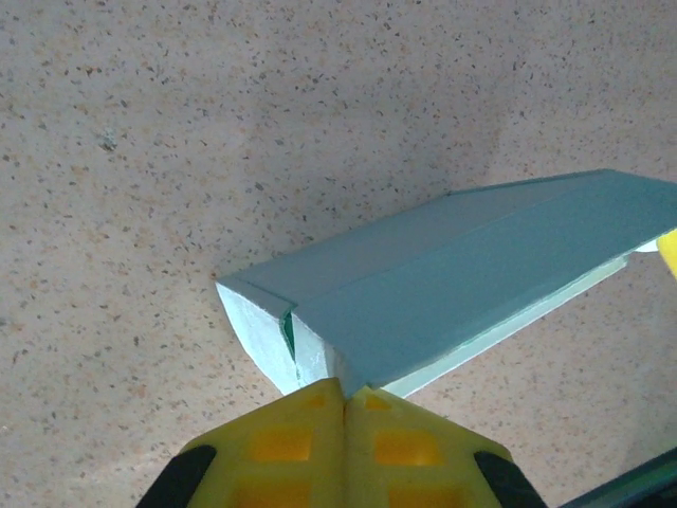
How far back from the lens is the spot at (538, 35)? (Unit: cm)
28.5 centimeters
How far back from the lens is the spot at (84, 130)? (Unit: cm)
18.6 centimeters
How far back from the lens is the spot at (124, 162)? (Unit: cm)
19.3 centimeters
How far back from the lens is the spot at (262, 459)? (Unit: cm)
6.8 centimeters
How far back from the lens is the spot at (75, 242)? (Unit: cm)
18.7 centimeters
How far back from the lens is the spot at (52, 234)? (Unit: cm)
18.3 centimeters
